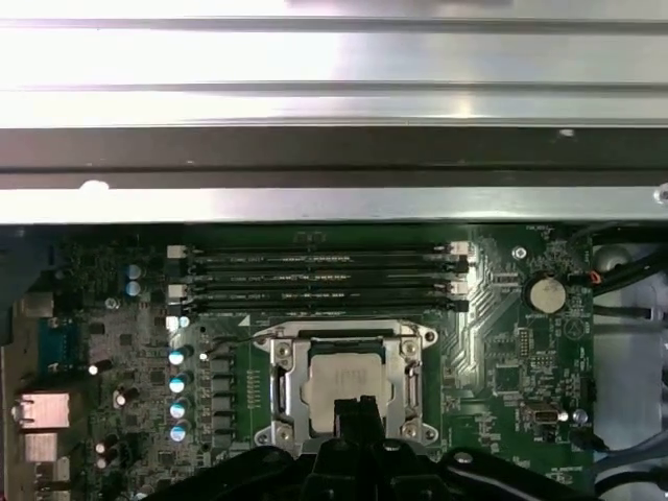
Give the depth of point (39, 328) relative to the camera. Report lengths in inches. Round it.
approx. 8in
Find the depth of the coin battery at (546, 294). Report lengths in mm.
approx. 229mm
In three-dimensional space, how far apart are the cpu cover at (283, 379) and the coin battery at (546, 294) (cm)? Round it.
approx. 15cm
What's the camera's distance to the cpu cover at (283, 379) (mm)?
approx. 226mm
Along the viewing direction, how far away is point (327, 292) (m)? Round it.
approx. 0.23m
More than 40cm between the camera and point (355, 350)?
no
